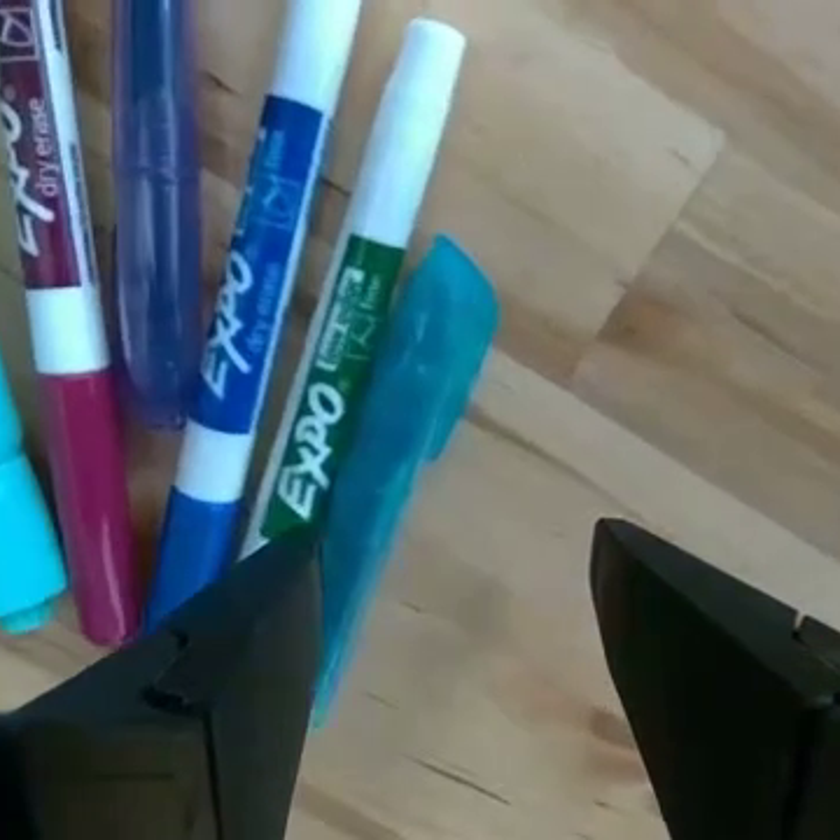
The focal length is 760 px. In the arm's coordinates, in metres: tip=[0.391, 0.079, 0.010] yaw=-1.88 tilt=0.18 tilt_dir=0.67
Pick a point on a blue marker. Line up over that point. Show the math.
Blue marker: at (201, 521)
Where the gripper would land: (473, 505)
Offset right in the image ≈ -0.043 m
Offset up in the image ≈ -0.001 m
Image right, in the arm's axes = (cos(yaw), sin(yaw)) = (cos(-1.88), sin(-1.88)) = (-0.304, -0.953)
Image up, in the arm's axes = (-sin(yaw), cos(yaw)) = (0.953, -0.304)
Move = offset right × image right + offset up × image up = -0.043 × (-0.304, -0.953) + (-0.001) × (0.953, -0.304) = (0.012, 0.041) m
Target = tip + move = (0.391, 0.079) + (0.012, 0.041) = (0.403, 0.120) m
Distance to move = √(0.012² + 0.041²) = 0.043 m
Lined up before the move (within 0.02 m)? 0.043 ≥ 0.02, so no
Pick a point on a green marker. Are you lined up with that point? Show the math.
Green marker: at (320, 411)
Where the gripper would land: (473, 505)
Offset right in the image ≈ -0.023 m
Offset up in the image ≈ 0.018 m
Image right, in the arm's axes = (cos(yaw), sin(yaw)) = (cos(-1.88), sin(-1.88)) = (-0.304, -0.953)
Image up, in the arm's axes = (-sin(yaw), cos(yaw)) = (0.953, -0.304)
Move = offset right × image right + offset up × image up = -0.023 × (-0.304, -0.953) + 0.018 × (0.953, -0.304) = (0.024, 0.016) m
Target = tip + move = (0.391, 0.079) + (0.024, 0.016) = (0.415, 0.095) m
Distance to move = √(0.024² + 0.016²) = 0.029 m
Lined up (within 0.02 m)? 0.029 ≥ 0.02, so no
